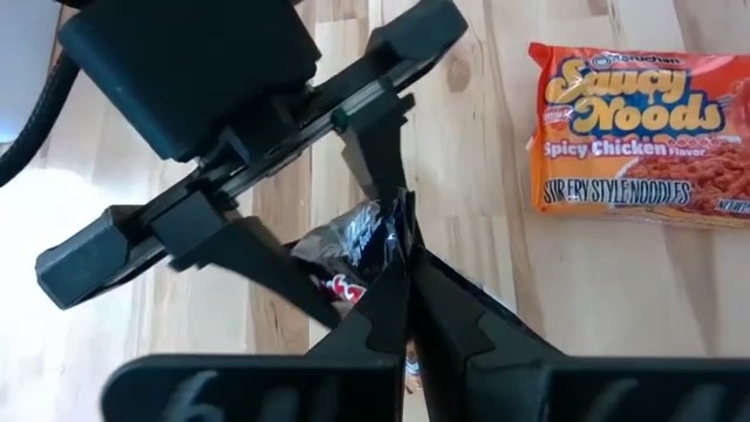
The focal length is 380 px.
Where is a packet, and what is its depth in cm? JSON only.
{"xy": [639, 148], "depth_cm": 21.3}
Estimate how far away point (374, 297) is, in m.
0.080
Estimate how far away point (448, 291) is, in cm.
8.4
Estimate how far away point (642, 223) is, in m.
0.237
